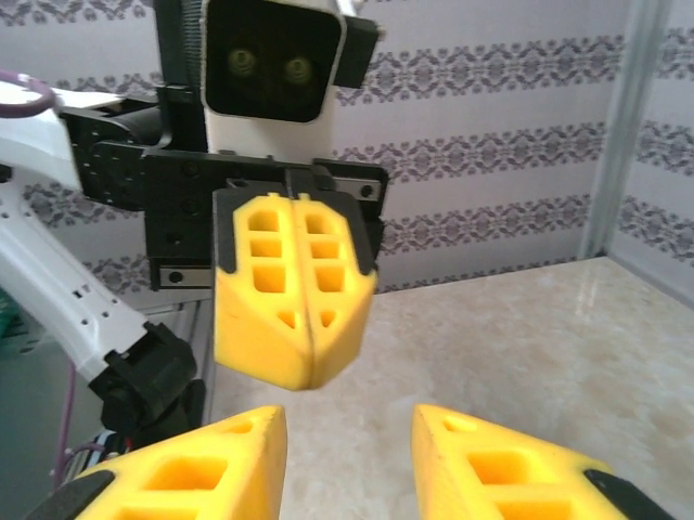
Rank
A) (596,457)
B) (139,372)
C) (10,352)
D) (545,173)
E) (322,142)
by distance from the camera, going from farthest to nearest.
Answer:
1. (545,173)
2. (10,352)
3. (596,457)
4. (139,372)
5. (322,142)

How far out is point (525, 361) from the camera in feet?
1.848

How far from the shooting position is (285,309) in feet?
0.393

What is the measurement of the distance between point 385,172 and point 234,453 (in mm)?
146

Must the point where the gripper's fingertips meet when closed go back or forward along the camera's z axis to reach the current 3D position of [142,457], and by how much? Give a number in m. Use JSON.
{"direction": "back", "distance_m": 0.025}

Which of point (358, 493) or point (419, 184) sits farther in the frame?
point (419, 184)

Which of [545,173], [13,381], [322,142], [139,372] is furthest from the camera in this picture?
[545,173]

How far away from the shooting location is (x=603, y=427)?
0.463 m

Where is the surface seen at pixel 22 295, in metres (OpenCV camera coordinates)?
(-0.287, 0.027, 0.372)

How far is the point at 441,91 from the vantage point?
26.35 inches

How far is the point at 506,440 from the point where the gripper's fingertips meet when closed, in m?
0.034

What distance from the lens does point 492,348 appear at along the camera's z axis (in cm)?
59.0

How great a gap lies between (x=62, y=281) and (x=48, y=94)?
17.1cm

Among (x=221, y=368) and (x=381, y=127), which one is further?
(x=381, y=127)

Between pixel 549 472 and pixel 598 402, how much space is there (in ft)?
1.706

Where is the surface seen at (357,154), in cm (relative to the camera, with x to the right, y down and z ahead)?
(1.6, -17.8, 68.9)

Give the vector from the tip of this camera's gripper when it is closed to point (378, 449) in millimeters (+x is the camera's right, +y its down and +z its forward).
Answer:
(34, 165, 367)

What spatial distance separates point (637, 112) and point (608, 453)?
1.912ft

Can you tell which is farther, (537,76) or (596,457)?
(537,76)

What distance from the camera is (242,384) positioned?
1.843 ft

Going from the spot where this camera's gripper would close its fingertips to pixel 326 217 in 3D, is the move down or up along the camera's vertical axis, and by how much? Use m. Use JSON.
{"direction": "up", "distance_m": 0.052}

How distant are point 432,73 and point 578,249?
1.577 feet

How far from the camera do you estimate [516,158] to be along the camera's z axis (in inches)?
29.39

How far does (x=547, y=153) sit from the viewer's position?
754 mm

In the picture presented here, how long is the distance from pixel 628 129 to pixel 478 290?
0.388 metres

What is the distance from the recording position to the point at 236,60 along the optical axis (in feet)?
0.447

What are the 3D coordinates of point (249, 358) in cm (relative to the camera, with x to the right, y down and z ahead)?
(-2.8, 2.7, 12.3)
